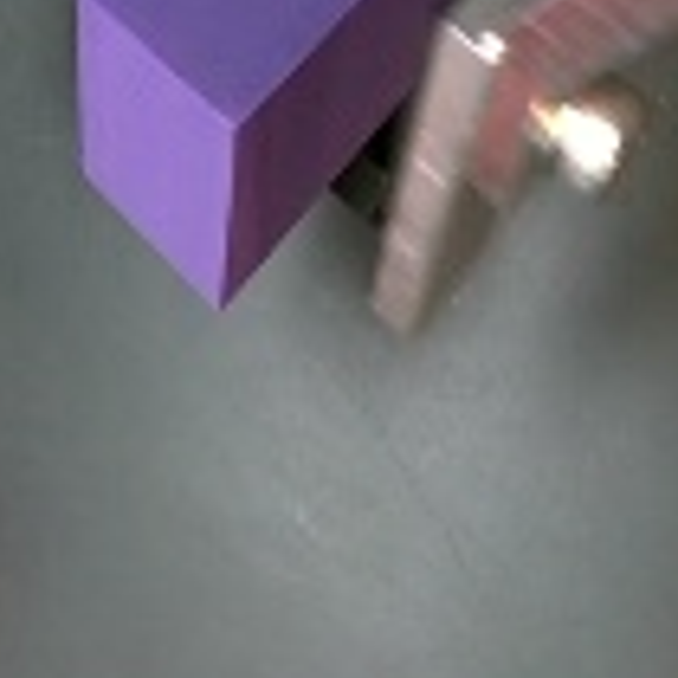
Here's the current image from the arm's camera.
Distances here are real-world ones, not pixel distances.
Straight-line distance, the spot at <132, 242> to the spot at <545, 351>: 9.4 cm.
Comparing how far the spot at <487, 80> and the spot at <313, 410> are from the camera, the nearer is the spot at <487, 80>.
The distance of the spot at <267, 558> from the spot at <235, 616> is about 1.2 cm.
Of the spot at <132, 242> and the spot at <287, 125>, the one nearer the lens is the spot at <287, 125>.
